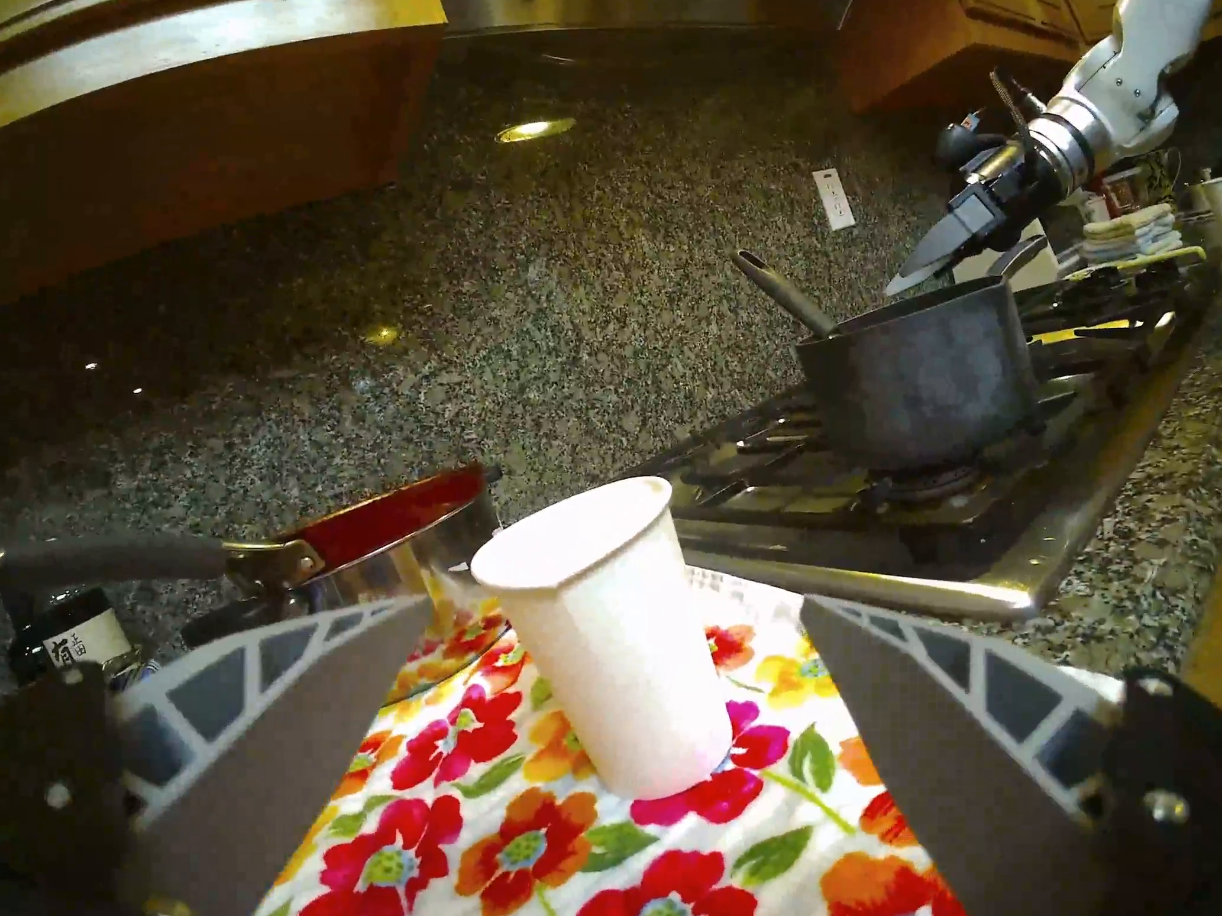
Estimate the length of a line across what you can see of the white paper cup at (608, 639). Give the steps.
True span ≈ 12.7 cm
Opposite edges: (562, 501), (660, 796)
Apparent span = √((660 − 562)² + (796 − 501)²) = 311 px
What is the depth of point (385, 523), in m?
0.356
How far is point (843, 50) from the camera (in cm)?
100.9
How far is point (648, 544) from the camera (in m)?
0.194
